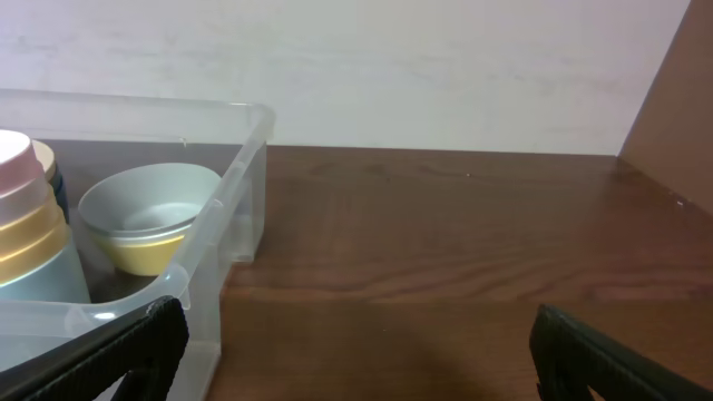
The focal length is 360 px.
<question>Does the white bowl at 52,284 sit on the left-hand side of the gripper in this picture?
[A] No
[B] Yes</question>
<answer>B</answer>
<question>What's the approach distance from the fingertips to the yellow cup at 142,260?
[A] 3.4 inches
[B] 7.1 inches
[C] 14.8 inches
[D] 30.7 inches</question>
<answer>B</answer>
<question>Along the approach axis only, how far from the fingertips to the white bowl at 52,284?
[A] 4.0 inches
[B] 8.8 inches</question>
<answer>A</answer>
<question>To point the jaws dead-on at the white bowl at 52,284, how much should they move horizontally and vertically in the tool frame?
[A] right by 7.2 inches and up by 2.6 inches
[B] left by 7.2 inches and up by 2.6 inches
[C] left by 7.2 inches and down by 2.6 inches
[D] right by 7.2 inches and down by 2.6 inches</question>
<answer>C</answer>
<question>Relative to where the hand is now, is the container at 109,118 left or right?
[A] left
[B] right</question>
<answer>A</answer>
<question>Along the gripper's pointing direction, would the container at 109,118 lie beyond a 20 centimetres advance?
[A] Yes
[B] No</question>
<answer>A</answer>
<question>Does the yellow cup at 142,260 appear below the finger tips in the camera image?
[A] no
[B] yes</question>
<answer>A</answer>
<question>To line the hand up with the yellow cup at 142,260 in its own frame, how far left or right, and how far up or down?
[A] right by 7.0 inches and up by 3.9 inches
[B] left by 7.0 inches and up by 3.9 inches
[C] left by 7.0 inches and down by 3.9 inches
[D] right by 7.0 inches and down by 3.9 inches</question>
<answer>C</answer>
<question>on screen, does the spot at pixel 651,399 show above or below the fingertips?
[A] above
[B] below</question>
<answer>B</answer>
